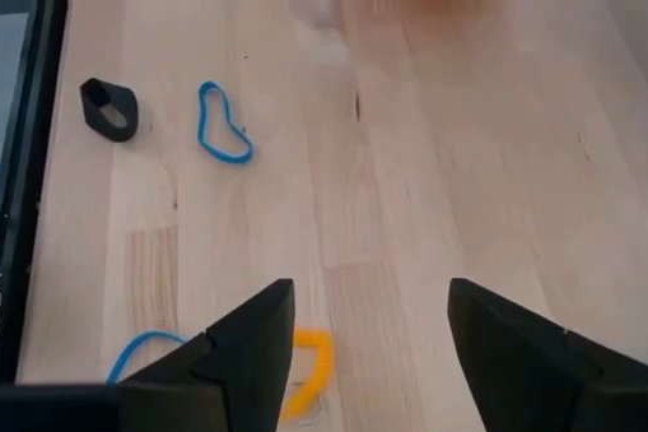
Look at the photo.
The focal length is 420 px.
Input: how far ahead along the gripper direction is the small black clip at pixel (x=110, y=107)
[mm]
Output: 211 mm
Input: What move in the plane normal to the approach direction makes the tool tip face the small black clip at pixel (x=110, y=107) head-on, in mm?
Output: 175 mm to the left and 32 mm up
